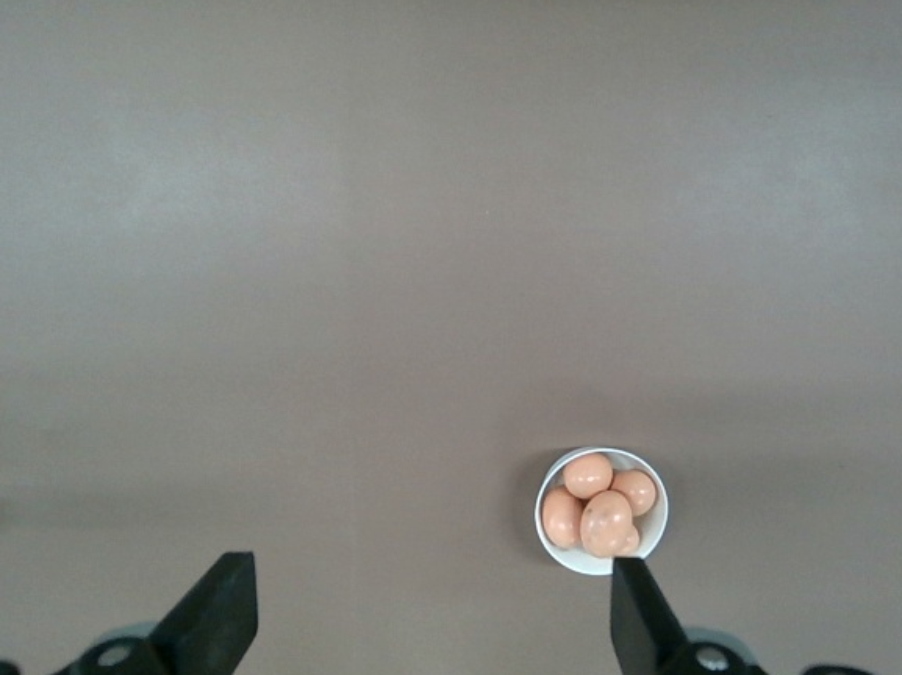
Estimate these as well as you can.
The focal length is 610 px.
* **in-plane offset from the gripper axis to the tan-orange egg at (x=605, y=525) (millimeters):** right 121, down 129
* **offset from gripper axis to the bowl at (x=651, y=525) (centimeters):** right 17, down 15
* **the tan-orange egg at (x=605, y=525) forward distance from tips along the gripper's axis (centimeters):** 33
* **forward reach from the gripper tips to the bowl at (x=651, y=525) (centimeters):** 37
